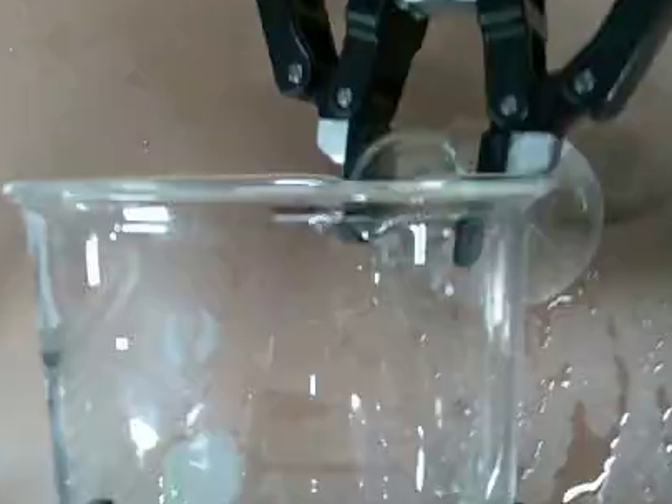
- How far away does pixel (x=360, y=405) sit from the point where this was shot? Tell me briefly.
- It's 248 millimetres away.
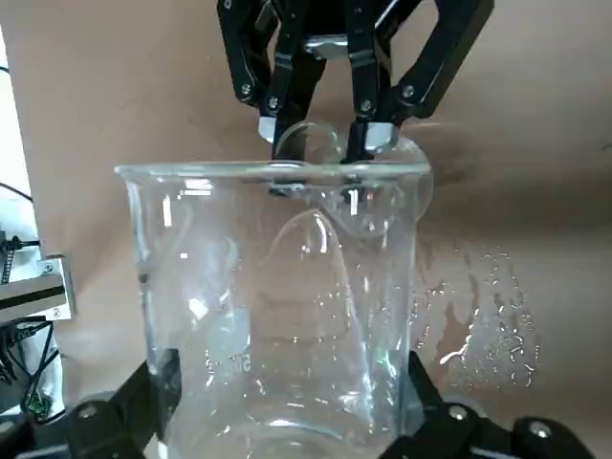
- How far away does pixel (x=245, y=358) sit from the point where this was shot? Tell me briefly.
- It's 190 millimetres away.
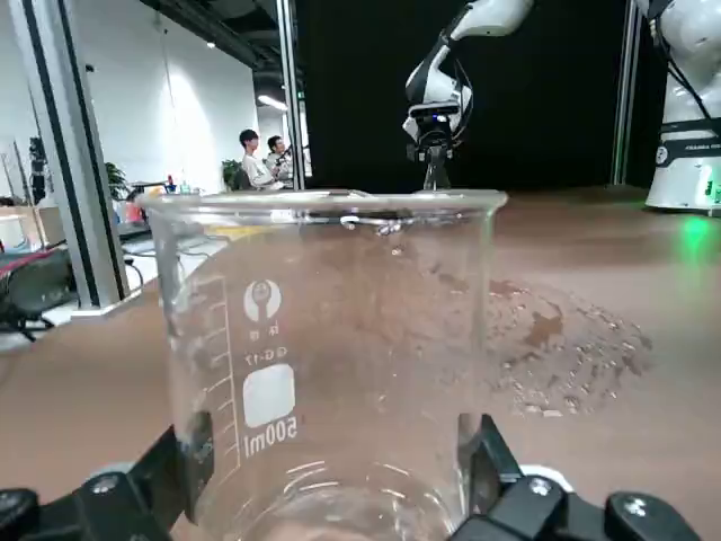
- How far away does pixel (x=152, y=473) sit from the point where this was shot? Tell me briefly.
- It's 106 millimetres away.
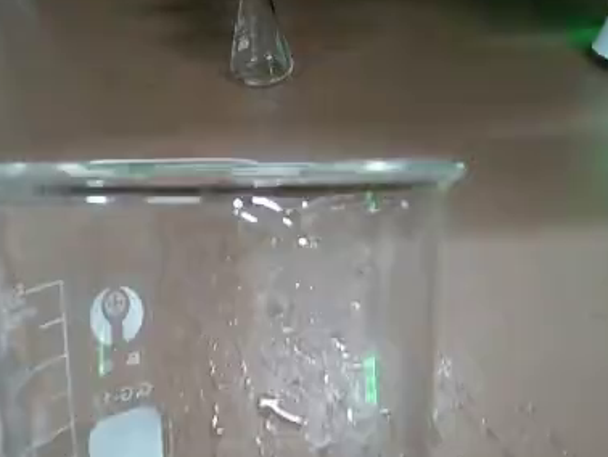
- How far away does the flask at (x=258, y=41) sit from the point where this was shot? Tell me briefly.
- It's 838 millimetres away.
